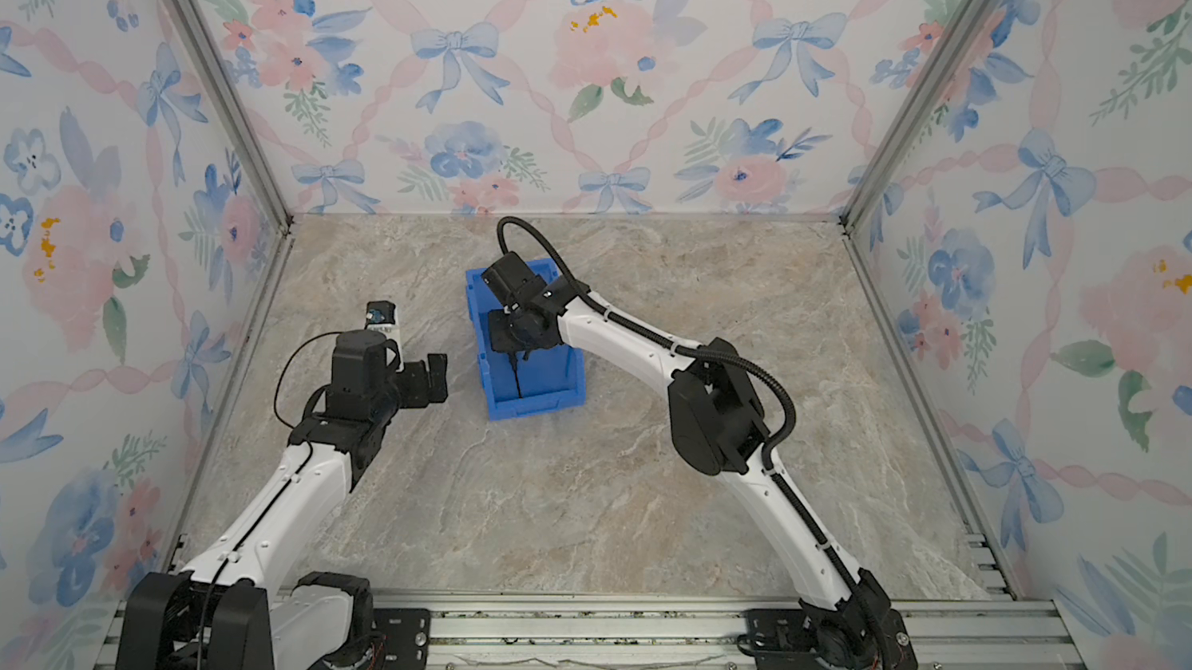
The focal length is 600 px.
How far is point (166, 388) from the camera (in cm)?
88.8
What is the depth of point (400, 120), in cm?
108.6
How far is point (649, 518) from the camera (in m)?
0.857
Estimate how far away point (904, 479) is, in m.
0.892
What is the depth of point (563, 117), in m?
1.086
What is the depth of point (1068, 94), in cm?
76.9
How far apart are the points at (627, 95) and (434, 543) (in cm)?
78.6
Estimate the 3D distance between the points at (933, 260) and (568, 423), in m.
0.688
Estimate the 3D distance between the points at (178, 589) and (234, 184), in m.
0.834
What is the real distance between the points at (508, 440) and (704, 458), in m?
0.370
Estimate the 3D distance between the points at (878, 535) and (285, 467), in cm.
79.6
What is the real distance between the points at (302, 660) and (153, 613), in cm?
19.9
